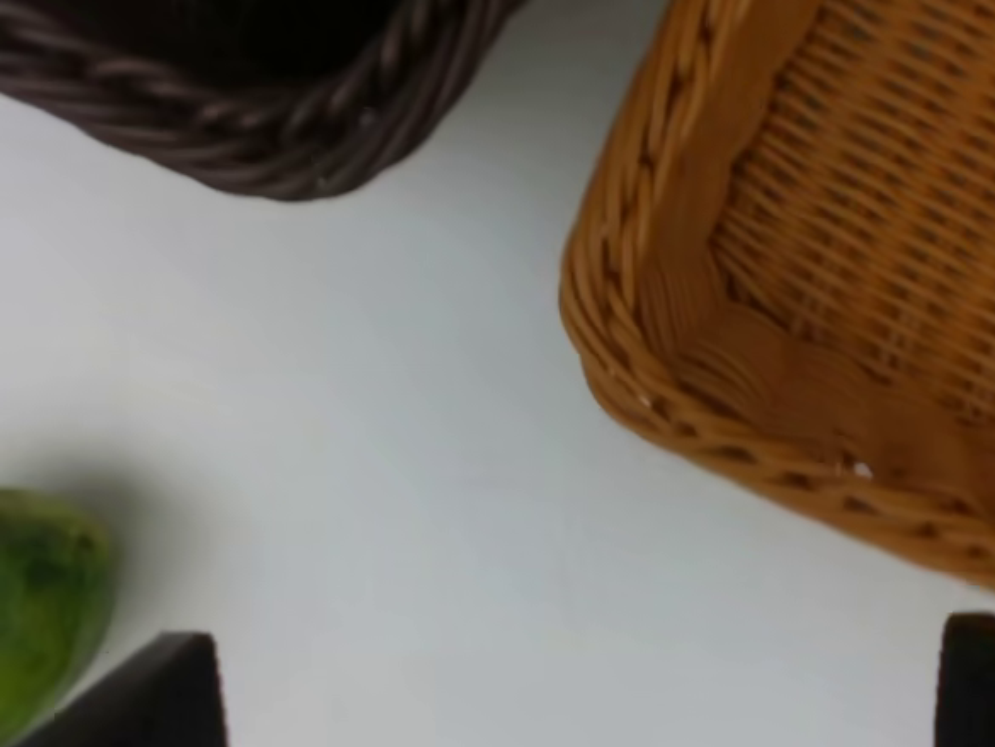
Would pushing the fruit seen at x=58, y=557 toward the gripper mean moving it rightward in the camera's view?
yes
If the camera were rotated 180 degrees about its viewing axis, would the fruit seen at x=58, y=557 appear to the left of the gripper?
no
